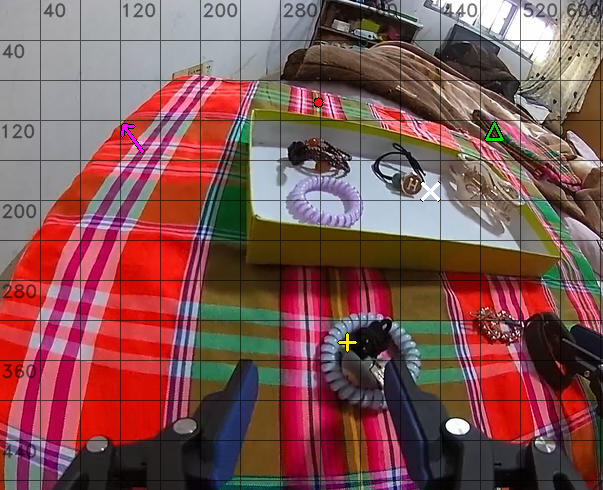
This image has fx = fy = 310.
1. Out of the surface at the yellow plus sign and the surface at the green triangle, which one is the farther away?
The surface at the green triangle
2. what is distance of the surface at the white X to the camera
0.280 m
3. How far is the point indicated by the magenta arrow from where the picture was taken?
0.264 m
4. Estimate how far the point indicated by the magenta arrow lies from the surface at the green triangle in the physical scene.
0.826 m
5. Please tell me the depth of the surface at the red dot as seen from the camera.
0.363 m
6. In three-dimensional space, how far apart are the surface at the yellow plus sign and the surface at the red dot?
0.312 m
